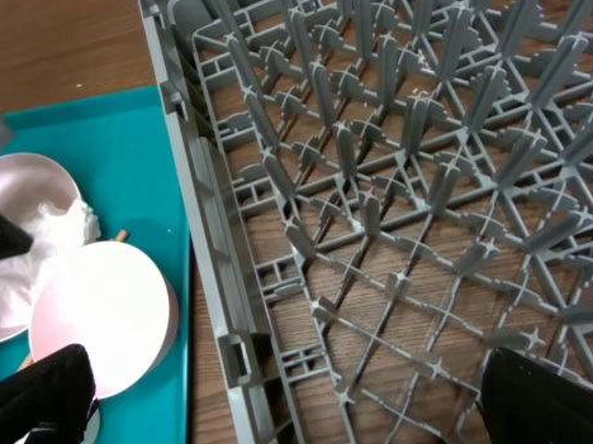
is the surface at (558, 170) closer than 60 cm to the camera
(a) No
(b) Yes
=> b
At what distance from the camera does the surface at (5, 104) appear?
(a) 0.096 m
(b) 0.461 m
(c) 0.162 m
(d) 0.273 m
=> b
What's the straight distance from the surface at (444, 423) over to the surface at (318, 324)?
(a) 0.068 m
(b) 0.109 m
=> b
